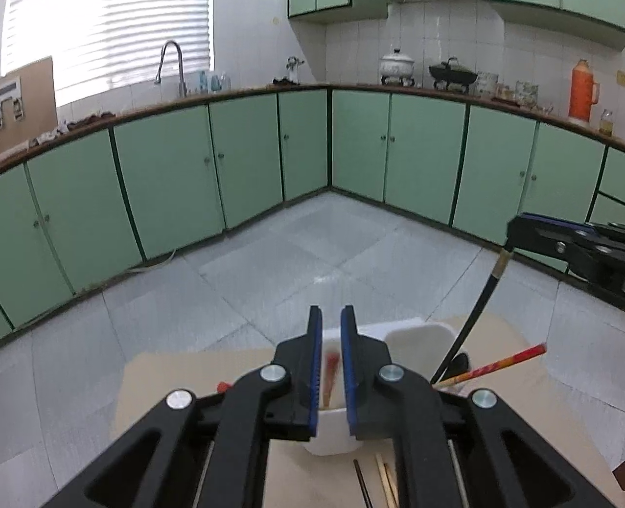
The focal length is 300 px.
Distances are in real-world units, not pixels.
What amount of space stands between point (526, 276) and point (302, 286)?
1100 millimetres

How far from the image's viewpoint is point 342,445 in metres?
0.24

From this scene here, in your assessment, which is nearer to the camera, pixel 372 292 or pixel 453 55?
pixel 372 292

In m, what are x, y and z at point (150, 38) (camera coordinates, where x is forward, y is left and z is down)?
(1.259, 0.999, -1.266)

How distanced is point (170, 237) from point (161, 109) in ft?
2.05

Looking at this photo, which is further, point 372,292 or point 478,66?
point 478,66

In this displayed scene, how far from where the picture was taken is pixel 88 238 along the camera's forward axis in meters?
1.08

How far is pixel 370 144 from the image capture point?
5.621ft

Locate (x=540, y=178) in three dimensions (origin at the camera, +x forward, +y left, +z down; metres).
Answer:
(1.059, -1.041, -0.341)

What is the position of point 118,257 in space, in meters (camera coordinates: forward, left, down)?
(1.226, 0.927, 0.023)

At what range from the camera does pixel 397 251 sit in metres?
1.46

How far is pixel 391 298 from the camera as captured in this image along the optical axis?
1.18 m

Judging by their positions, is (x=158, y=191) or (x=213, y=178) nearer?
(x=158, y=191)

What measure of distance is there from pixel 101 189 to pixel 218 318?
30.05 inches

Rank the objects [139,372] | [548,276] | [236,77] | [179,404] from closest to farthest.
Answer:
[179,404]
[139,372]
[548,276]
[236,77]

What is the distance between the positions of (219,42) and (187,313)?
1.70 meters

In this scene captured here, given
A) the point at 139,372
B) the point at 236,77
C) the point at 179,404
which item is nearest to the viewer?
the point at 179,404

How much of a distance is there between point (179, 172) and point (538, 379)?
4.805 ft

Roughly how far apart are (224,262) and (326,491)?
1300 mm

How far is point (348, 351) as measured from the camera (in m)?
0.10

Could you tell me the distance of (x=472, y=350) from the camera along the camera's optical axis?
13.88 inches

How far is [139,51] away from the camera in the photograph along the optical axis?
1259 mm

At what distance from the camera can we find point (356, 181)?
1.93m
